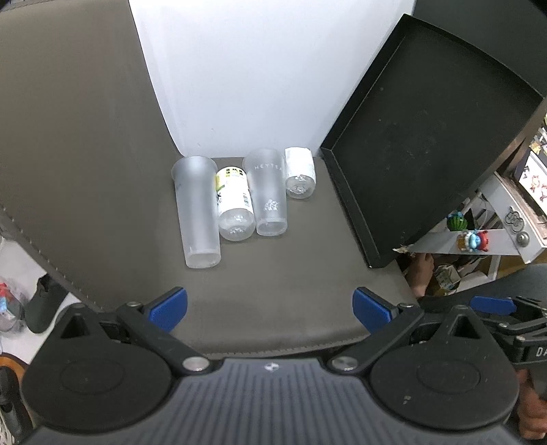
Give the pixel coordinates of a tall cup. Answer: (198, 211)
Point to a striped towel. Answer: No striped towel visible.
